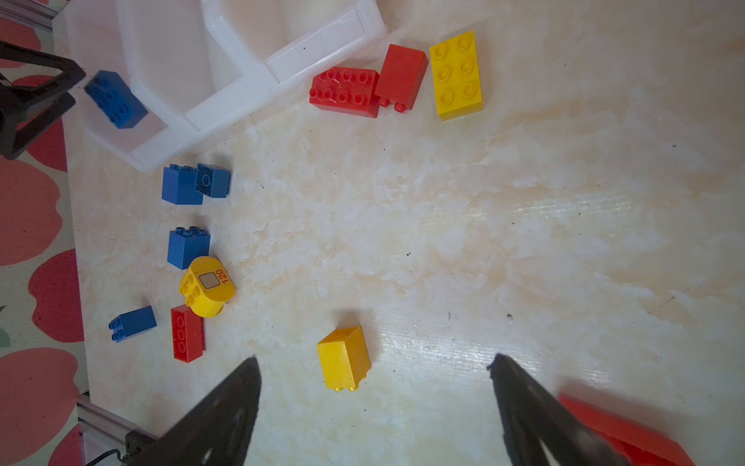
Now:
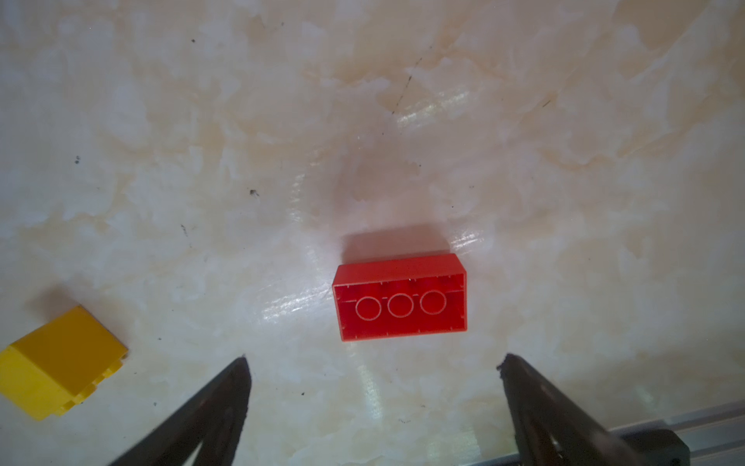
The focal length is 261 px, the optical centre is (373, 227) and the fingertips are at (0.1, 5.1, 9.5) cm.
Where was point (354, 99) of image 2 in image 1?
[617, 293]
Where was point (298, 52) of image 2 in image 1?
[584, 252]
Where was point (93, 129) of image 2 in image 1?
[426, 243]
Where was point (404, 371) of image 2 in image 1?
out of view
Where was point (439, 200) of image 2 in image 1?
[671, 391]
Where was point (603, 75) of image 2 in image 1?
out of view
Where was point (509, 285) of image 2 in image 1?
out of view
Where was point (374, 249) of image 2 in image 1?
[592, 398]
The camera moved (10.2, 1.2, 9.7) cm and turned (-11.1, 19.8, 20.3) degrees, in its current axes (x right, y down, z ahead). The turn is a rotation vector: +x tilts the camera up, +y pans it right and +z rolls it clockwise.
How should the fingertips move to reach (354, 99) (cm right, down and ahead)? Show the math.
Match in image 1: (617, 293)
Lens distortion: small
Corrected for the turn = (617, 293) rotated by (11.1, -19.8, -20.3) degrees = (484, 178)
Disparity in x = 484 - 354 = 130 px
Pixels from centre = 484 - 373 = 111 px
Depth = (focal length * move right - pixels from centre * move ahead) / disparity = (261 * 10.2 - 111 * 9.7) / 130 = (2662.2 - 1076.7) / 130 = 1585.5 / 130 = 12.2 cm
Right of the camera ~ -0.9 cm
Down from the camera ~ -5.6 cm
From the fingertips = (right, down, depth) - fingertips = (-0.9, -5.6, 12.2) - (0.1, 5.1, 9.5) = (-1.0, -10.7, 2.7) cm
Between the fingers? no
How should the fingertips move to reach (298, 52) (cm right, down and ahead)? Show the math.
Match in image 1: (584, 252)
Lens distortion: small
Corrected for the turn = (584, 252) rotated by (11.1, -19.8, -20.3) degrees = (456, 153)
Disparity in x = 456 - 298 = 158 px
Pixels from centre = 456 - 373 = 83 px
Depth = (focal length * move right - pixels from centre * move ahead) / disparity = (261 * 10.2 - 83 * 9.7) / 158 = (2662.2 - 805.1) / 158 = 1857.1 / 158 = 11.8 cm
Right of the camera ~ -3.4 cm
Down from the camera ~ -7.4 cm
From the fingertips = (right, down, depth) - fingertips = (-3.4, -7.4, 11.8) - (0.1, 5.1, 9.5) = (-3.5, -12.5, 2.3) cm
Between the fingers? no
